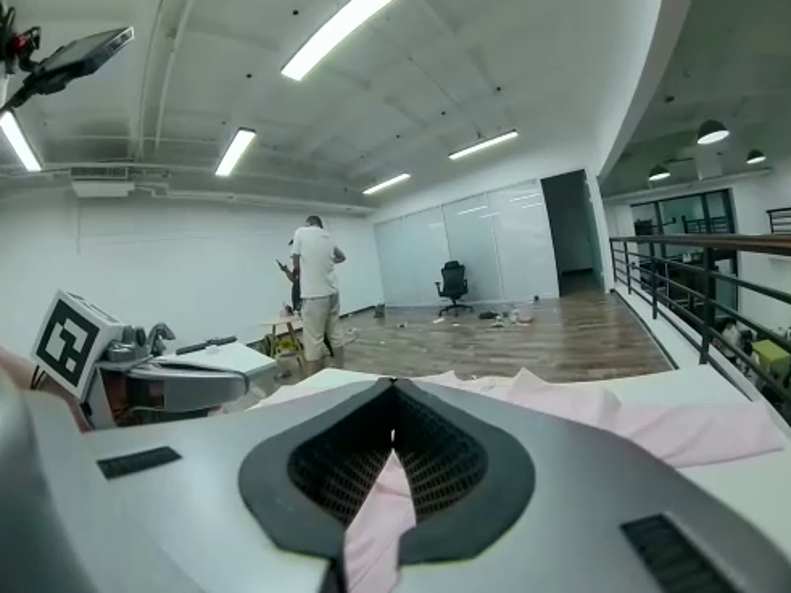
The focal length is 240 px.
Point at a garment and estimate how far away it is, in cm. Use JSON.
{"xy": [314, 247], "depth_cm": 247.3}
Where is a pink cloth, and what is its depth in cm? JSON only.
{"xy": [593, 406], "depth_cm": 37.3}
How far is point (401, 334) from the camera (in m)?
3.357
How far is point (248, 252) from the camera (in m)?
3.938
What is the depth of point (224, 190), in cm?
360.2
